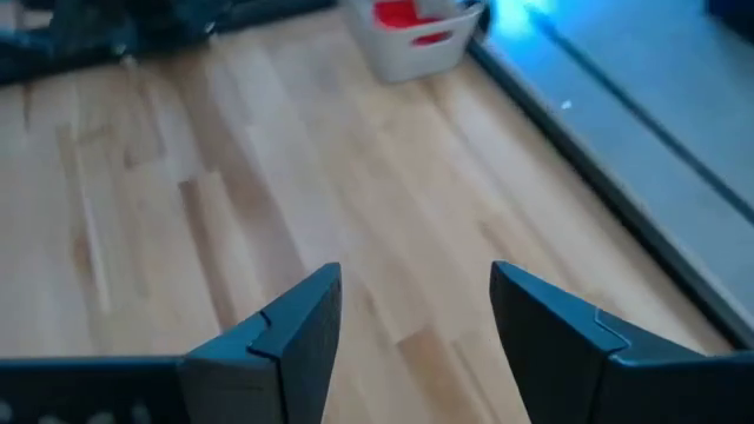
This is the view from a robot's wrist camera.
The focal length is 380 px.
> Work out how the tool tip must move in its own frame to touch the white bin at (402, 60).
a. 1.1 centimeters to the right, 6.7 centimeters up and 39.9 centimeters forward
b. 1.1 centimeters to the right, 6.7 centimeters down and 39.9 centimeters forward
a
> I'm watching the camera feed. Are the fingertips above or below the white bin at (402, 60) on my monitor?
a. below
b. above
a
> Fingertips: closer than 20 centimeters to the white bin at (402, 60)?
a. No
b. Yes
a
